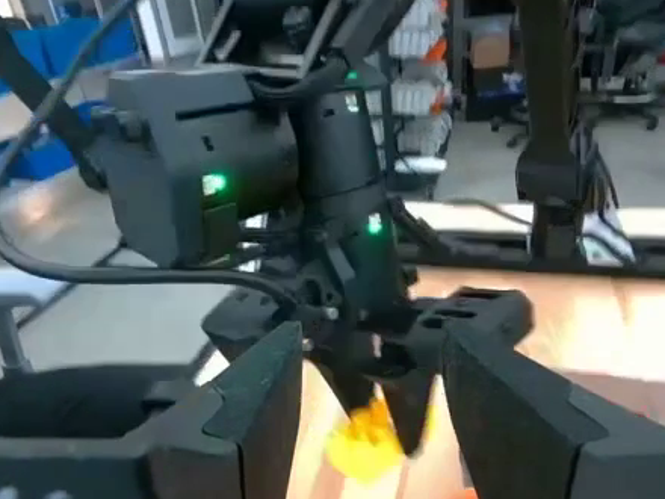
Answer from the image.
Let me know the depth of the spot at column 559, row 144. [mm] Number only.

491

Let me know the depth of the spot at column 306, row 171. [mm] Number only.

231

Let me know the depth of the spot at column 213, row 106. [mm] Number only.

189

